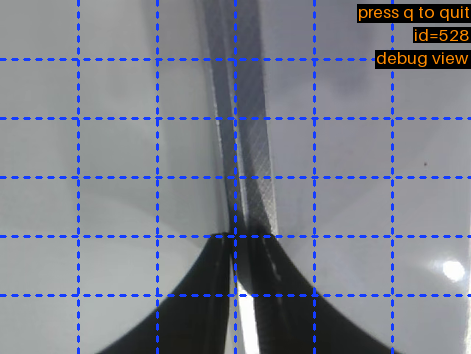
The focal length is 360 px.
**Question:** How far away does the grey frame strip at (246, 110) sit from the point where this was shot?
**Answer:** 11.0 cm

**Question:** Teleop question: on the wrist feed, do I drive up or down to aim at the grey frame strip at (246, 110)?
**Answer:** up

